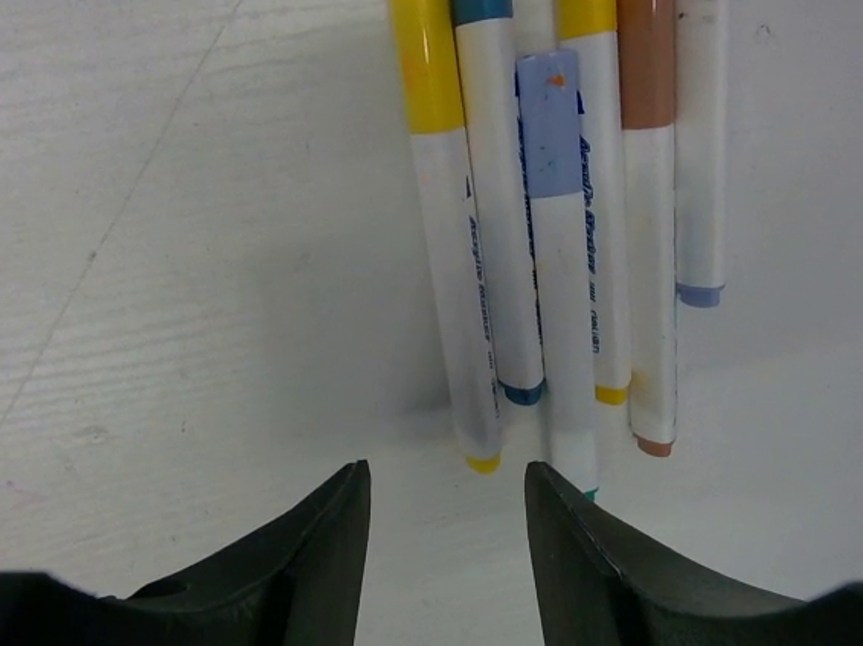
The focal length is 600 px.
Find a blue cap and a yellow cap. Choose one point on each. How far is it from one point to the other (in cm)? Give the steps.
Blue cap: at (546, 75), depth: about 12.9 cm
Yellow cap: at (417, 61), depth: about 12.6 cm
Difference in the image plane: about 2.8 cm
Depth difference = 12.9 - 12.6 = 0.3 cm
Straight-line distance = sqrt(difference in the image plane^2 + depth difference^2) = sqrt(2.8^2 + 0.3^2) = 2.8 cm
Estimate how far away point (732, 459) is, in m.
0.196
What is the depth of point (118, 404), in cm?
15.8
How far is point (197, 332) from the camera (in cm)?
15.3
